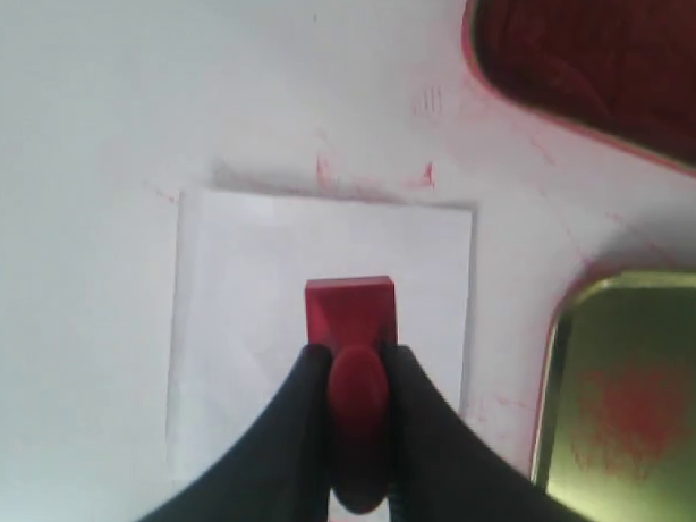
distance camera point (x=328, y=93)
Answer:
0.190 m.
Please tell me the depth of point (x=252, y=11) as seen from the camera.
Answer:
0.183 m.
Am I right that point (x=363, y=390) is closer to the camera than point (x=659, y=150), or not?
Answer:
Yes.
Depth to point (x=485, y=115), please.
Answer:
0.190 m.
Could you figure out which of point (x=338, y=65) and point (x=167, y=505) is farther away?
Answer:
Point (x=338, y=65).
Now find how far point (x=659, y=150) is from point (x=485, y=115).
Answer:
0.057 m.
